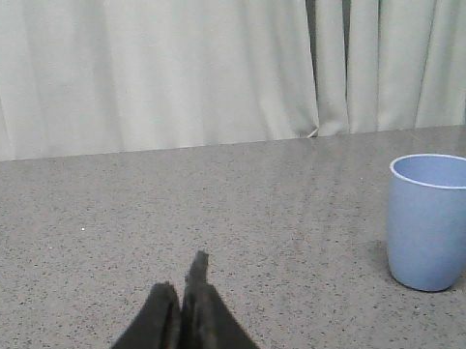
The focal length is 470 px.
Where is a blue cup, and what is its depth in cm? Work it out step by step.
Location: (439, 222)
Endpoints: (437, 291), (444, 155)
Apparent size = √((444 − 437)² + (291 − 155)²) = 136 px
Actual size ≈ 12.1 cm
Distance from the camera = focal length × actual size / apparent size = 470 × 12.1 / 136 = 41.8 cm
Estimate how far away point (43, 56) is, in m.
0.736
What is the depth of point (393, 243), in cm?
42.4
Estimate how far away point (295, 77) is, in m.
0.791
